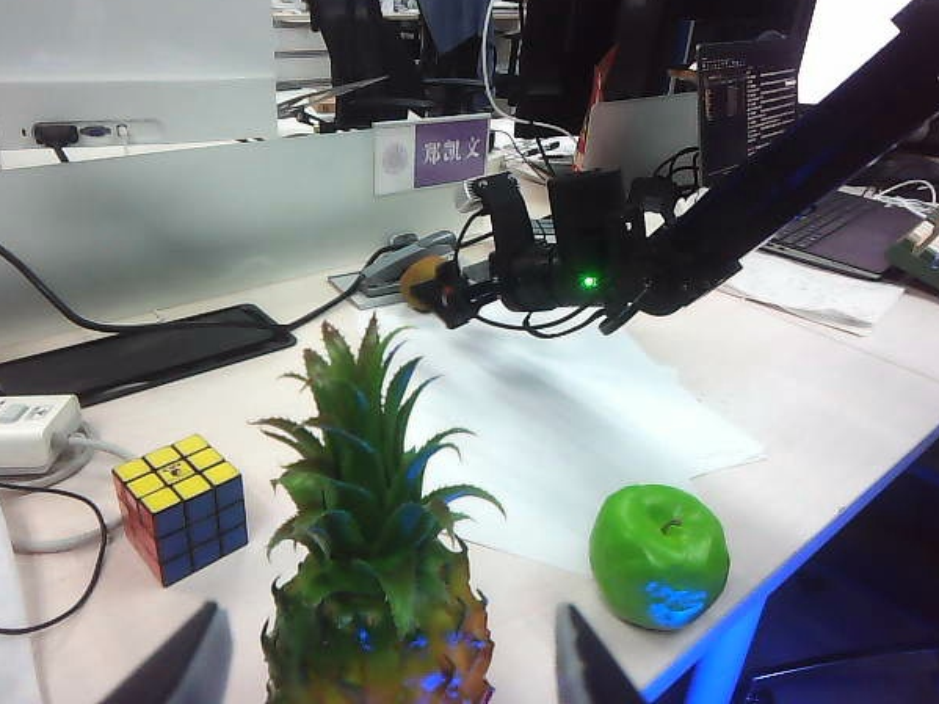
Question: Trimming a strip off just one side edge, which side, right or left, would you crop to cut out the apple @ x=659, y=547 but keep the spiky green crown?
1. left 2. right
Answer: 2. right

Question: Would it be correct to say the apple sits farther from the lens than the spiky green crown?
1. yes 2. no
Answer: 1. yes

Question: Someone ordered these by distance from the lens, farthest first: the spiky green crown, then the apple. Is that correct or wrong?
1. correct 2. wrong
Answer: 2. wrong

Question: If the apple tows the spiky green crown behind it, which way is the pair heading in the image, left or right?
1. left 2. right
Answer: 2. right

